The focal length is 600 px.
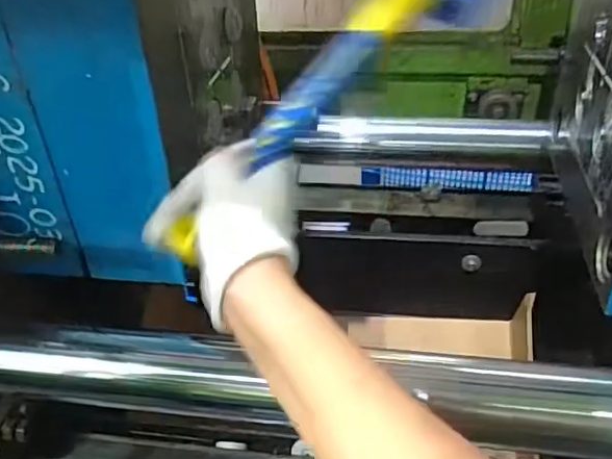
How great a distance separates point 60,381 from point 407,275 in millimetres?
503

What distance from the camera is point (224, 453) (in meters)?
0.527

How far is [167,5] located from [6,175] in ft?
0.594

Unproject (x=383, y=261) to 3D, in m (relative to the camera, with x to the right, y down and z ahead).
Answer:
(0.112, 0.048, 0.863)

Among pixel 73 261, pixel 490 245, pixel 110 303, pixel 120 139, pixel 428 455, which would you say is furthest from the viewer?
pixel 490 245

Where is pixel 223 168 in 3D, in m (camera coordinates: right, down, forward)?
(-0.051, -0.036, 0.370)

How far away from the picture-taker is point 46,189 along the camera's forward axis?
0.472m

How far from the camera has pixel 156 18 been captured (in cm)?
41.9

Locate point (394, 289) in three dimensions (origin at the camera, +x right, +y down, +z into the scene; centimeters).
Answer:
(12.9, 8.9, 86.3)

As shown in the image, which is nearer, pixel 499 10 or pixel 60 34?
pixel 60 34

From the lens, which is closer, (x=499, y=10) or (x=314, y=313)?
(x=314, y=313)

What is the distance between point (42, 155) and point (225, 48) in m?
0.205

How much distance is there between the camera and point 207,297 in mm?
352

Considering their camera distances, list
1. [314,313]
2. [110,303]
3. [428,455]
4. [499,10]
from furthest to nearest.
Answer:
[499,10] > [110,303] > [314,313] > [428,455]

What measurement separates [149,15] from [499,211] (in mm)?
605

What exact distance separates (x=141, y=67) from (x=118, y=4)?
0.127 feet

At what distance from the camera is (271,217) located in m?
0.349

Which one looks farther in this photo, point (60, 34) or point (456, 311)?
point (456, 311)

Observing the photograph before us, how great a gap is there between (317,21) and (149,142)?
0.675 meters

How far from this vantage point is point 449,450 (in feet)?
0.992

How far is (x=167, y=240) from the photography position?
0.363 meters

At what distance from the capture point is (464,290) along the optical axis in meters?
0.856

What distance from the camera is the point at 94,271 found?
0.512 metres
